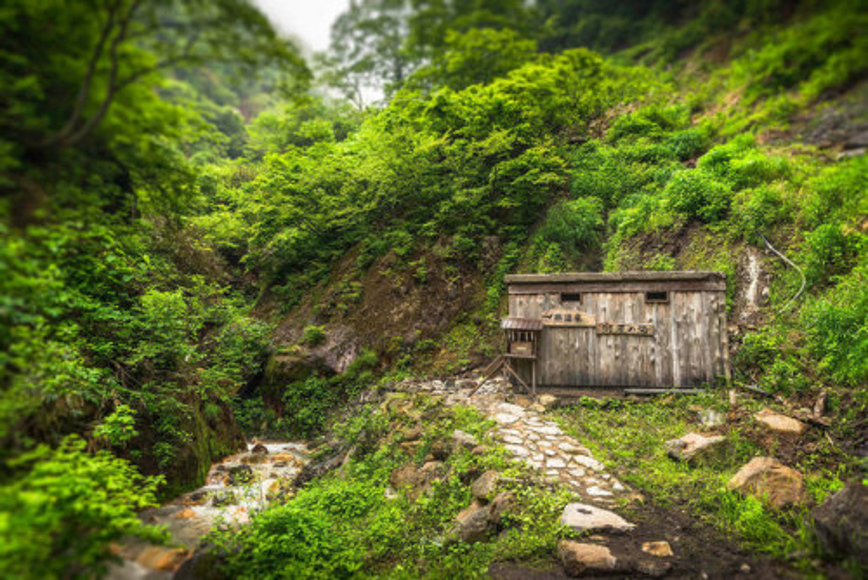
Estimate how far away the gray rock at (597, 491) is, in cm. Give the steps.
Endpoints: (586, 489), (613, 495)
Physical span ~ 35.8 cm
Span in the image = sqrt((613 - 586)**2 + (495 - 489)**2) = 28 px
Focal length ~ 370 px
Depth = focal length * physical span / span in the image = 370 * 35.8 / 28 = 473.1 cm
